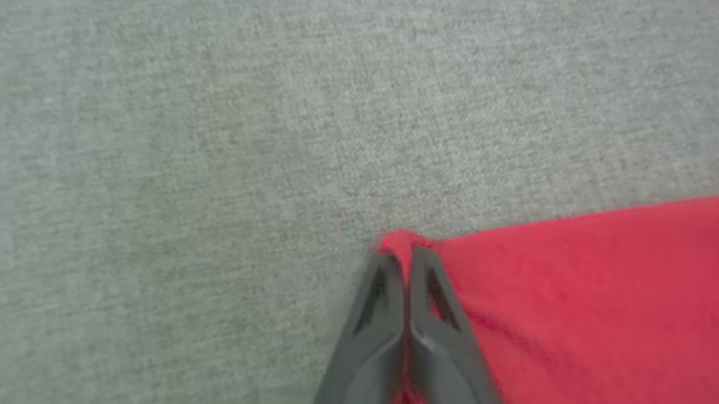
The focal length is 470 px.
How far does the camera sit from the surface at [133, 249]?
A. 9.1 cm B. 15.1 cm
A.
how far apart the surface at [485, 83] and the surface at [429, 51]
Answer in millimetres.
15 mm.
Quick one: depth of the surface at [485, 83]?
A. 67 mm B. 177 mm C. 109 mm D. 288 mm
C.
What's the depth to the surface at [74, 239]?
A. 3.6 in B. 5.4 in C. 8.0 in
A.
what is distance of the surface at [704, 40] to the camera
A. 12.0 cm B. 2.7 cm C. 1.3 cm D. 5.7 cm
A.
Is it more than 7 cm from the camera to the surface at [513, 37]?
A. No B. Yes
B.
